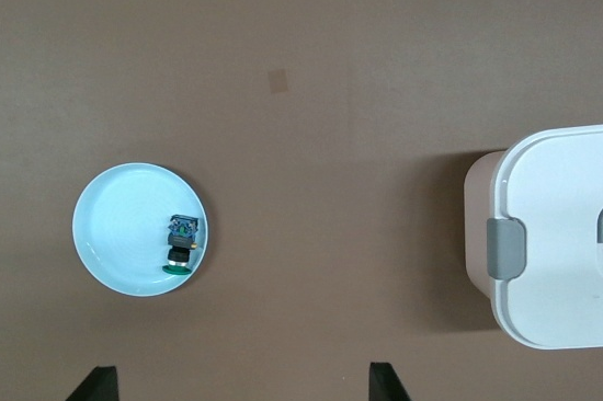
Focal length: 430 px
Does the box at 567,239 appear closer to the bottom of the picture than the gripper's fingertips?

no

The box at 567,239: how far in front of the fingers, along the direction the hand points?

10.9 in

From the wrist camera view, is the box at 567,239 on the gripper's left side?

no

